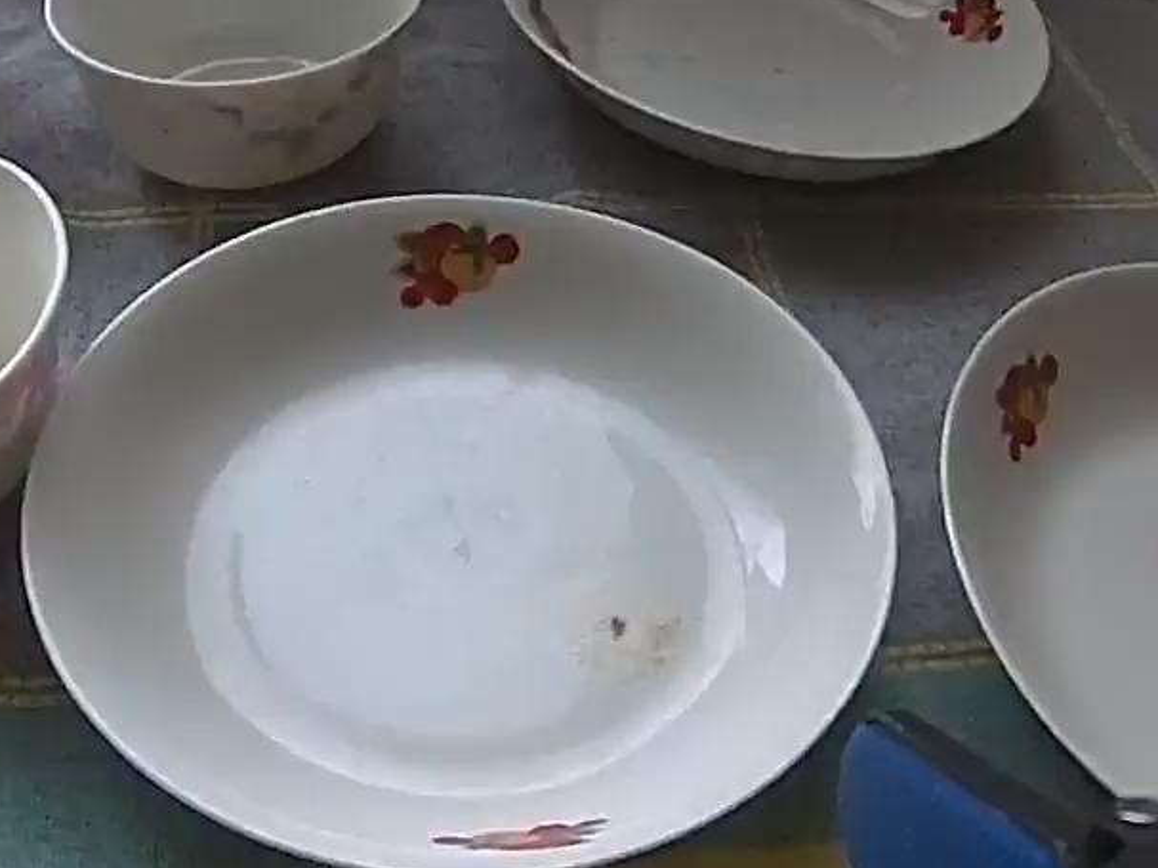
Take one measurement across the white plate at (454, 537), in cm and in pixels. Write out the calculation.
True span ≈ 17.9 cm
Edges: (23, 537), (893, 537)
Span in the image = 893 − 23 = 870 px
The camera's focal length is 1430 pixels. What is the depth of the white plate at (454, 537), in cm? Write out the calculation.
Depth = focal length × true span / span in the image = 1430 × 17.9 / 870 = 29.4 cm
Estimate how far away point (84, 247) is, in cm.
39.5
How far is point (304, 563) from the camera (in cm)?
31.1
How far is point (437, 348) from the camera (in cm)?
35.4
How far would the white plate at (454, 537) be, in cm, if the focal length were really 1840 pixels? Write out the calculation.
Depth = focal length × true span / span in the image = 1840 × 17.9 / 870 = 37.9 cm
